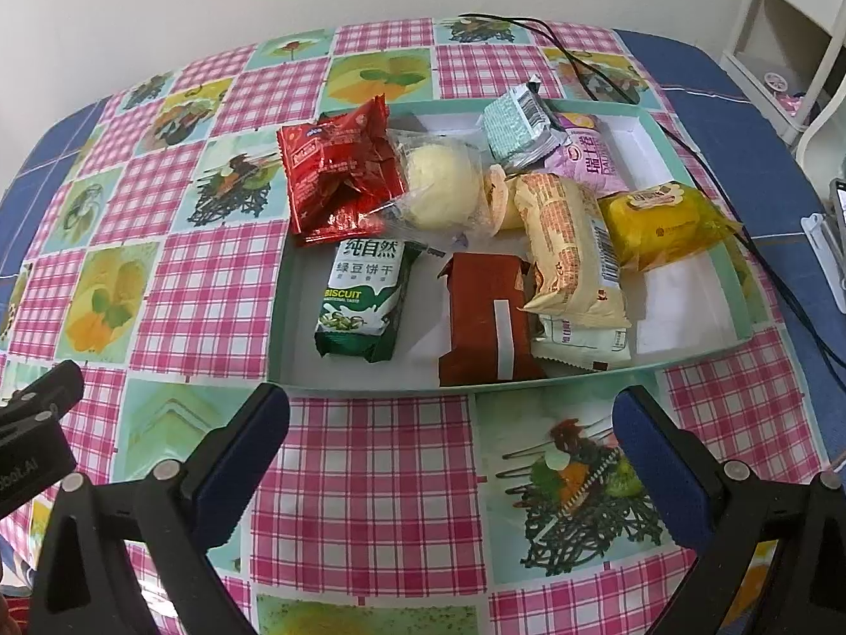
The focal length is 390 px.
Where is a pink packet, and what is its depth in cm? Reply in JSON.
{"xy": [583, 160], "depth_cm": 24.8}
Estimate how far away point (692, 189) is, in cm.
21.7
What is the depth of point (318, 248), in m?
0.254
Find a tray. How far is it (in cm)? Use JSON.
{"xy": [686, 310], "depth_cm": 22.7}
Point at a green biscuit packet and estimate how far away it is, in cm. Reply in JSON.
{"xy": [364, 295], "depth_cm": 21.0}
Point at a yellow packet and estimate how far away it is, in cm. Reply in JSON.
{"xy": [664, 223], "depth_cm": 21.1}
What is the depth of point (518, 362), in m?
0.195
